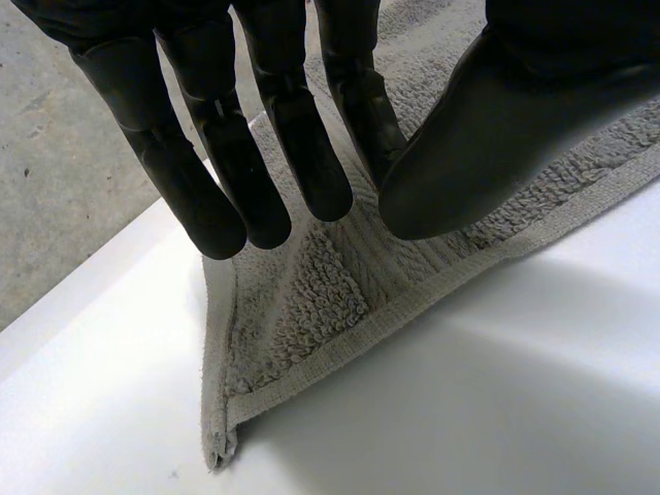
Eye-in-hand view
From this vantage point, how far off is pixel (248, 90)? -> In camera coordinates, pixel (248, 90) has a depth of 51.5 centimeters.
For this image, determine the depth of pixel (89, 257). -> From the lens, pixel (89, 257) is about 43.9 centimeters away.
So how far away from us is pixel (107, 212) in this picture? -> From the lens, pixel (107, 212) is about 44.4 centimeters away.
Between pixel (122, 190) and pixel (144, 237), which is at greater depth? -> Comparing how far pixel (122, 190) and pixel (144, 237) are from the camera, the farther is pixel (122, 190).
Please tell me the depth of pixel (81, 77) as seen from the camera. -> The image puts pixel (81, 77) at a depth of 41.2 centimeters.
